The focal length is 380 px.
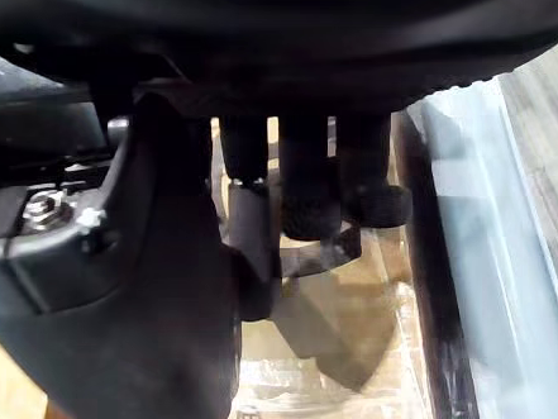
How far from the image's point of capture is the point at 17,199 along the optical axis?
0.050 metres

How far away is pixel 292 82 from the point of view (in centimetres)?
6.0

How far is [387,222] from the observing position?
0.366 feet

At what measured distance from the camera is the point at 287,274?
0.430 ft

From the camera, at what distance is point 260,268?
4.29 inches

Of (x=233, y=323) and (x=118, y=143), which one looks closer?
(x=118, y=143)

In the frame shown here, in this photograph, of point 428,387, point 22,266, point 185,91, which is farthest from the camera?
point 428,387

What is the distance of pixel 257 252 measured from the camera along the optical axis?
11.0 centimetres

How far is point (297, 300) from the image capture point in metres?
0.136

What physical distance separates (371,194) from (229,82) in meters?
0.063

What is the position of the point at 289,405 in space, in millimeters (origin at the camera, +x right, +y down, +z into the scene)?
(3, 61, 125)

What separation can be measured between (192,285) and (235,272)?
40mm

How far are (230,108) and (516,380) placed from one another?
0.366 feet

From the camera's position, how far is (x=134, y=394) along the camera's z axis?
0.062 m

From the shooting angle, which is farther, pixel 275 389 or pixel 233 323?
pixel 275 389

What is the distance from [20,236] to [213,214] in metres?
0.037

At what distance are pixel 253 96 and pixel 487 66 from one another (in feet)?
0.125

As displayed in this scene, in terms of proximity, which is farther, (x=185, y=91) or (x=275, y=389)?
(x=275, y=389)

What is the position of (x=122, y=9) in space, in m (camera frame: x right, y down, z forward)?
(-0.019, -0.024, 0.043)

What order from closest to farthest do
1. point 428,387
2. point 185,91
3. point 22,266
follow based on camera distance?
1. point 22,266
2. point 185,91
3. point 428,387

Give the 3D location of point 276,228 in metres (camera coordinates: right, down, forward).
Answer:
(-0.001, 0.006, 0.116)

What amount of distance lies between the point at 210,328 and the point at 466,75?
6.2cm

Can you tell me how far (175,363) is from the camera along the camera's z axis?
6.4 cm
